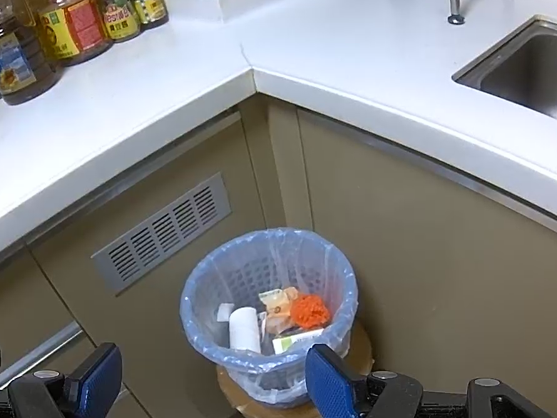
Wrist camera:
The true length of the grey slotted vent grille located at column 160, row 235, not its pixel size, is 222mm.
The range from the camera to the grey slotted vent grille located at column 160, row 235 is 672mm.
